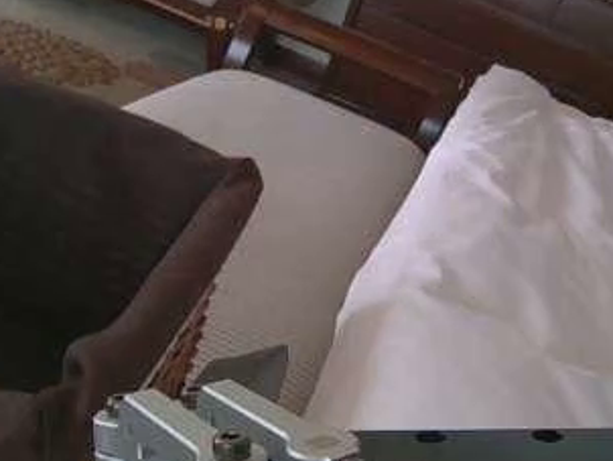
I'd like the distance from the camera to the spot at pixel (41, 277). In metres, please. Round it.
It's about 0.61 metres away.
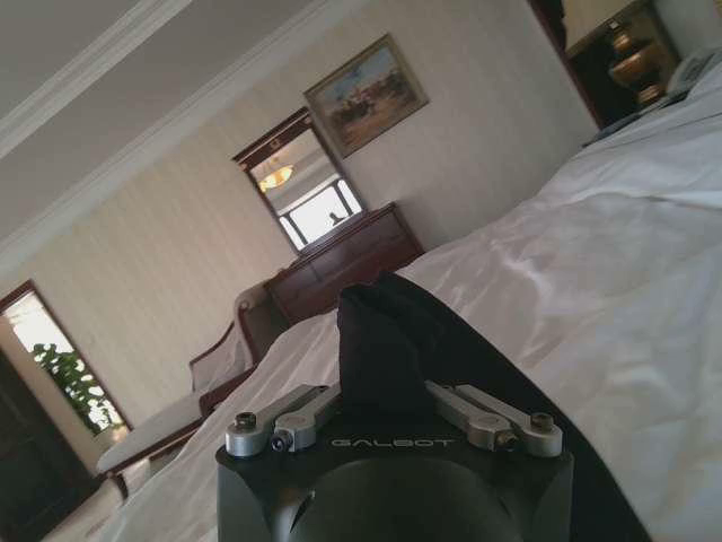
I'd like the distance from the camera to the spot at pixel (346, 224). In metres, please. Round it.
It's about 3.62 metres away.
